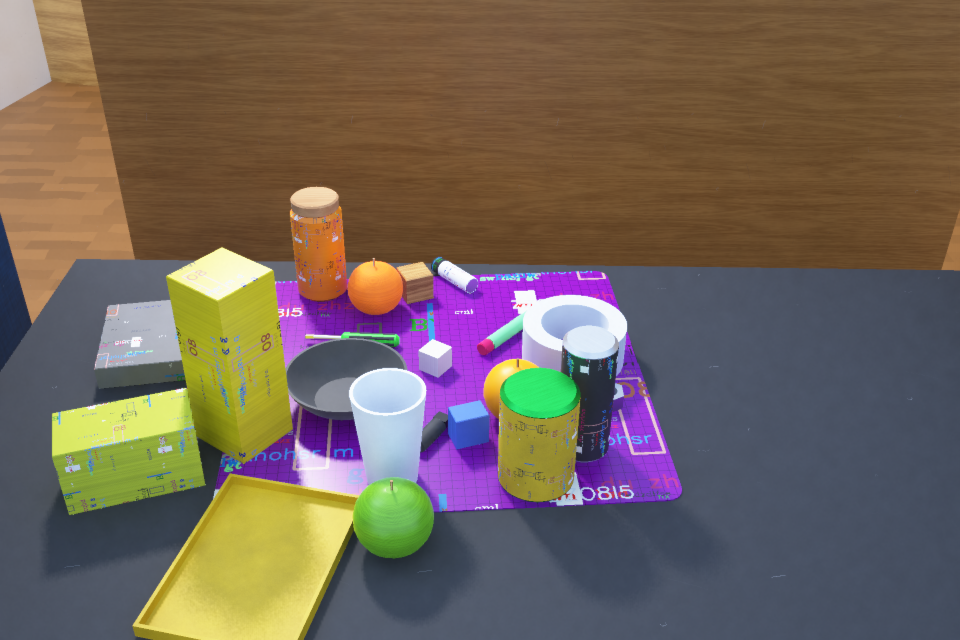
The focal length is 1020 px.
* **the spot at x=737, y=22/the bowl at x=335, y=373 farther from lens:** the spot at x=737, y=22
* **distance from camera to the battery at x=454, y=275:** 127.4 cm
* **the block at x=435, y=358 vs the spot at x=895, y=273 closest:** the block at x=435, y=358
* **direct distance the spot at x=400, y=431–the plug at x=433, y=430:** 11.2 cm
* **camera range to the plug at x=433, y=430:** 102.8 cm
